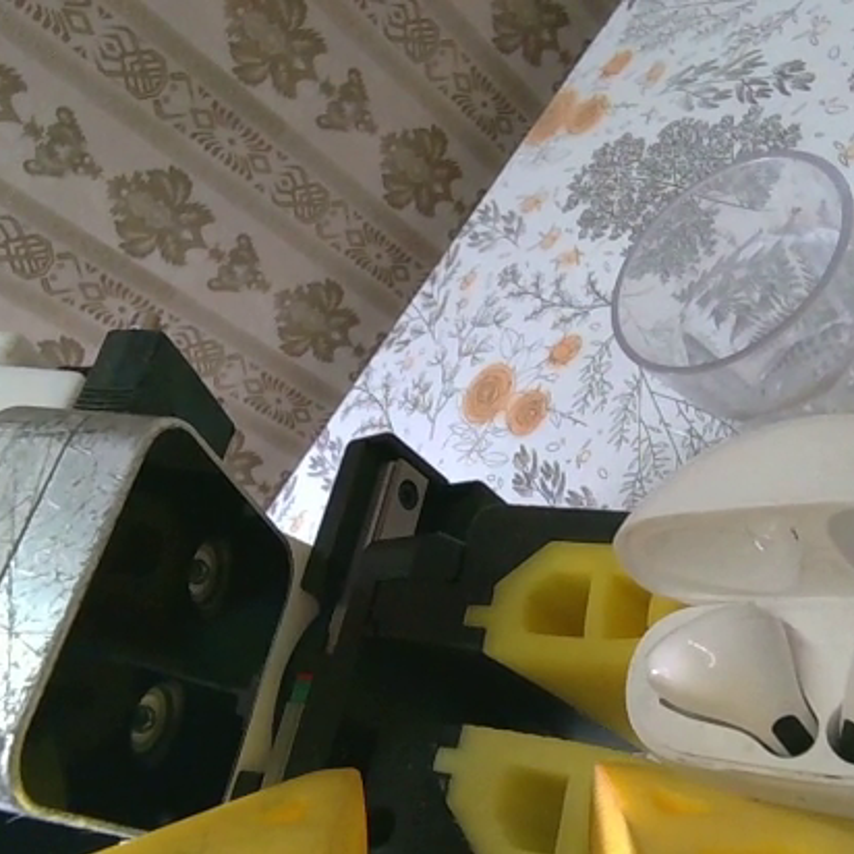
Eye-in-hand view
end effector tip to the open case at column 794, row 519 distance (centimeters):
4.8
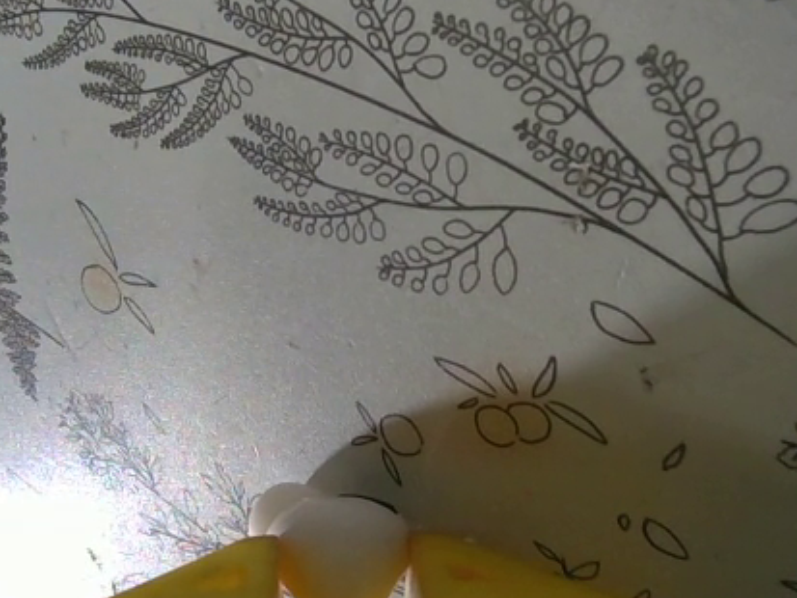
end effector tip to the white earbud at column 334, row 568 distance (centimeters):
0.6
